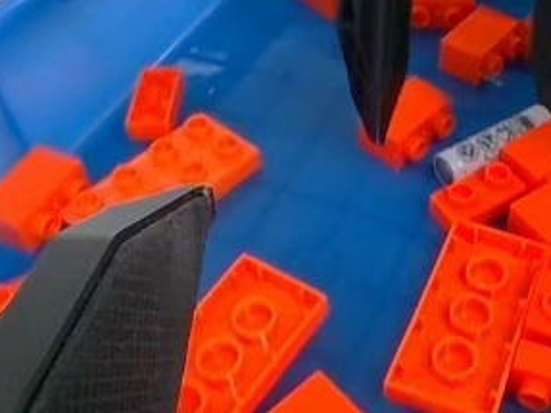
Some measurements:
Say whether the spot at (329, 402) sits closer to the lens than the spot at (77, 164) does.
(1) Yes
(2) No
(1) Yes
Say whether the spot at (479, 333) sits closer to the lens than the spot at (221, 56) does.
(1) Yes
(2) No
(1) Yes
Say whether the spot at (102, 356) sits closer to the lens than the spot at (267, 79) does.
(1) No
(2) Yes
(2) Yes
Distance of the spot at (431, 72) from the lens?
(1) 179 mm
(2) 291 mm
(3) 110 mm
(2) 291 mm
